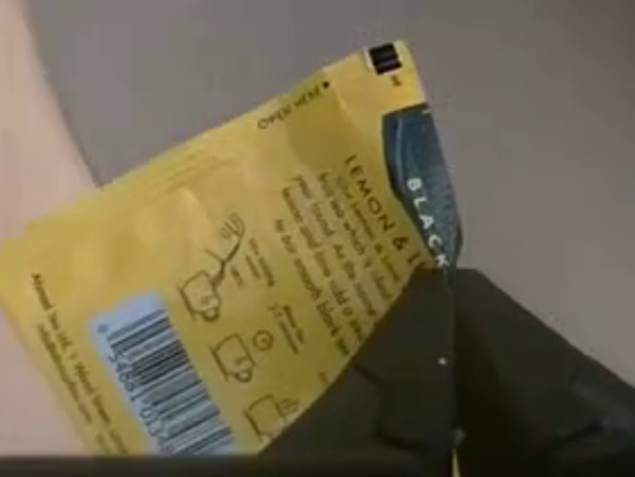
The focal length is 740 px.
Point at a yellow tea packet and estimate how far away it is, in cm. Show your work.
Location: (236, 288)
Endpoints: (52, 386), (445, 175)
Size in the image = √((445 − 52)² + (386 − 175)²) = 446 px
Actual size ≈ 6.5 cm
Depth = focal length × actual size ÷ size in the image = 740 × 6.5 ÷ 446 = 10.8 cm
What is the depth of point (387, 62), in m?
0.108
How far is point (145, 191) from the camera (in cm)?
11.0
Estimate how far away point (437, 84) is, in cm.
18.9
